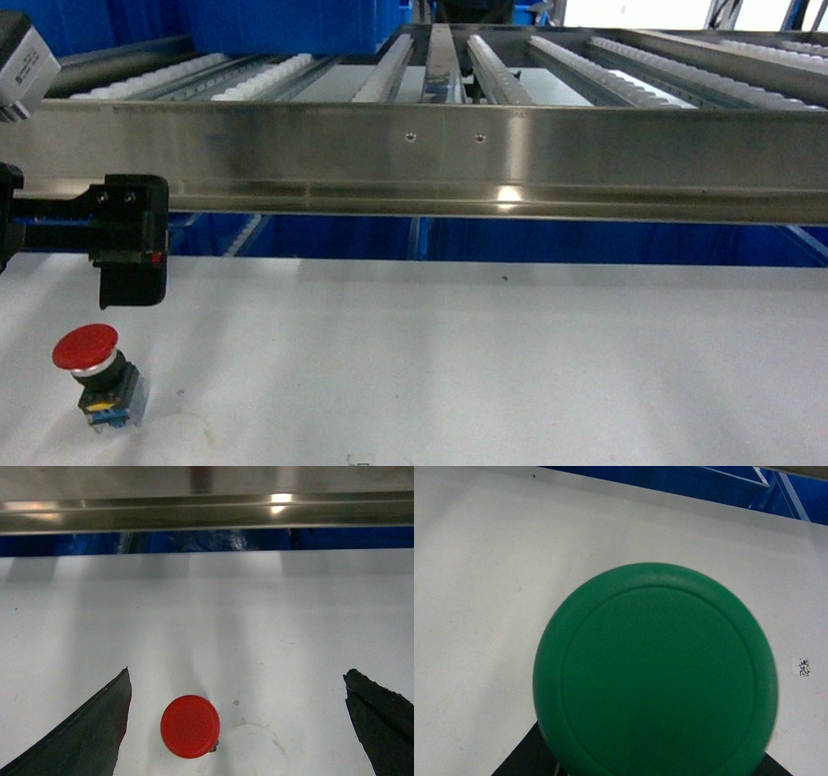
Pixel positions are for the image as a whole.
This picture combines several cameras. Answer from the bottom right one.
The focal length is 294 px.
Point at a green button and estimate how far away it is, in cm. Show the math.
Location: (656, 678)
Opposite edges: (533, 669), (775, 669)
Apparent size = 775 − 533 = 242 px
Physical size ≈ 5.8 cm
Depth = focal length × physical size ÷ apparent size = 294 × 5.8 ÷ 242 = 7.0 cm
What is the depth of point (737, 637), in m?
0.067
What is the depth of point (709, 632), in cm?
6.7
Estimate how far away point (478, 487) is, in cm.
39.2
